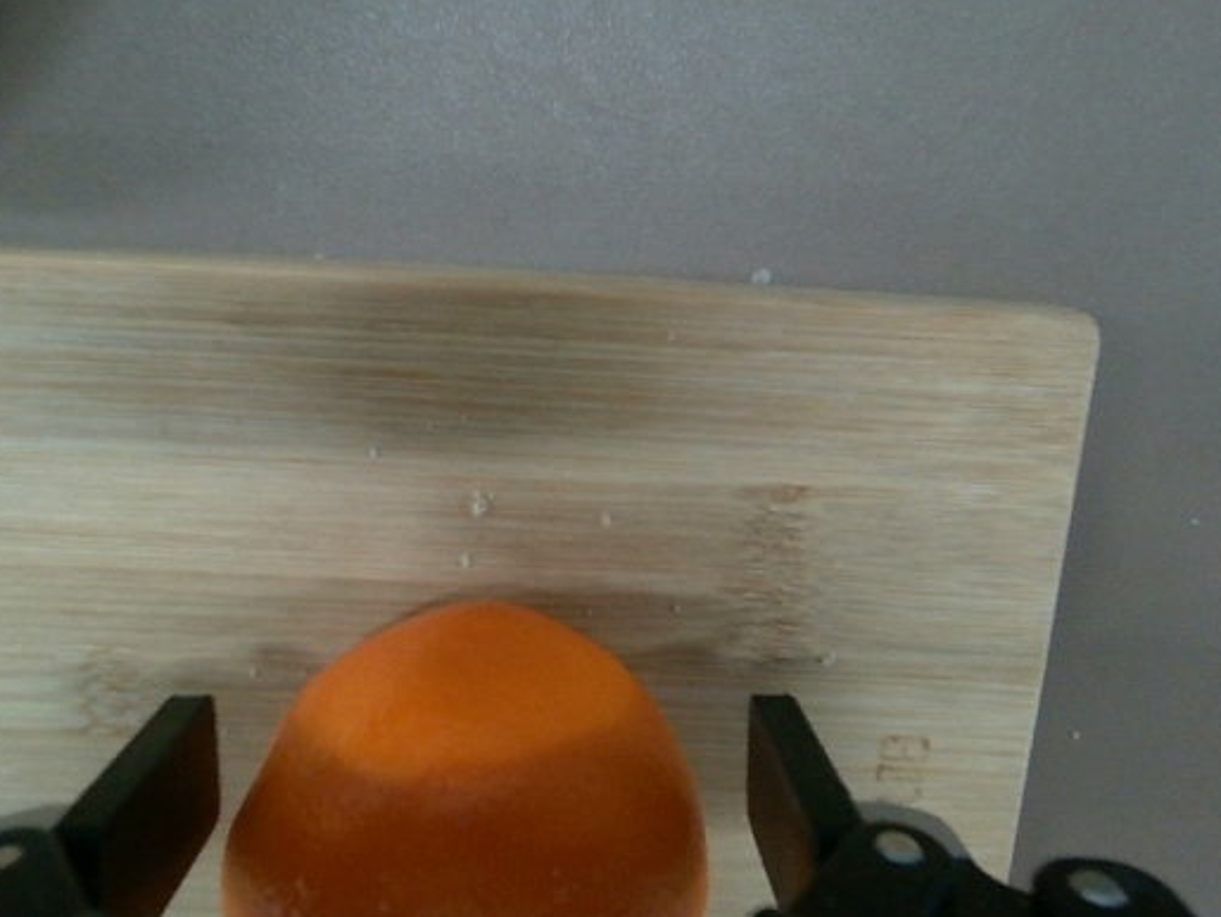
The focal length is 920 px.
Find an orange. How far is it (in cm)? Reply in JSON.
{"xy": [464, 775], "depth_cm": 12.6}
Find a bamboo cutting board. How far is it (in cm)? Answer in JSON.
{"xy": [488, 407], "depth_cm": 16.5}
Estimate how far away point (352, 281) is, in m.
0.16
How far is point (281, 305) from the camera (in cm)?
16.1
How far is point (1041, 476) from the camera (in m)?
0.17
